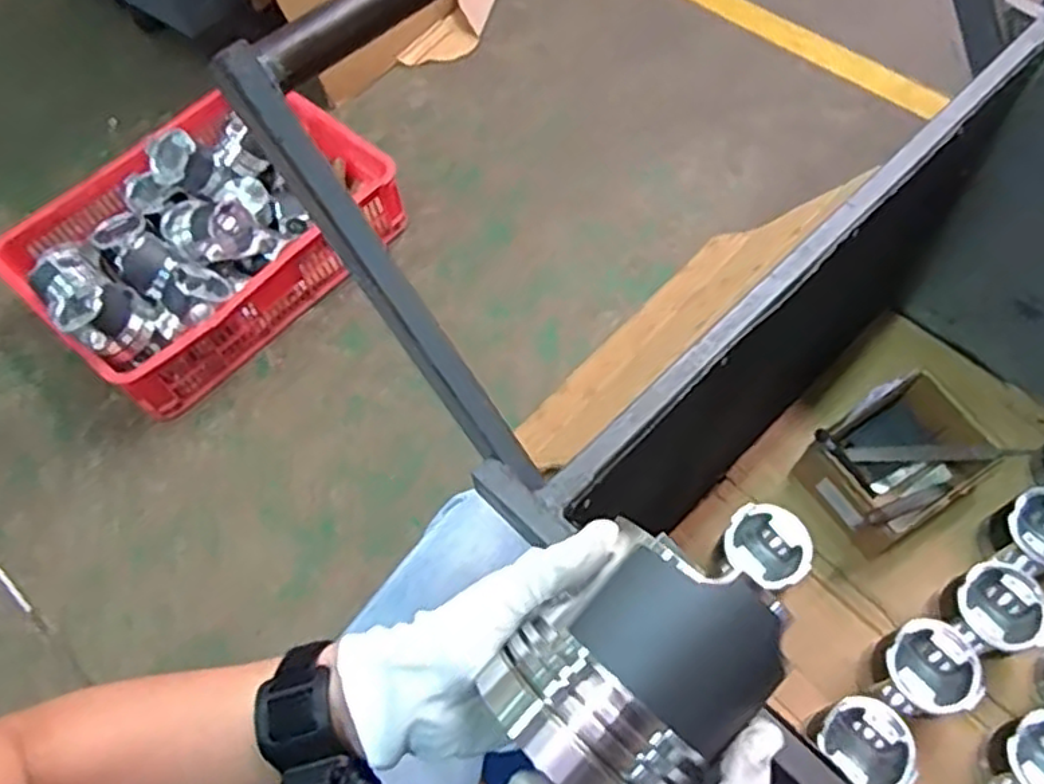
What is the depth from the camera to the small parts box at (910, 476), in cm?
98.1
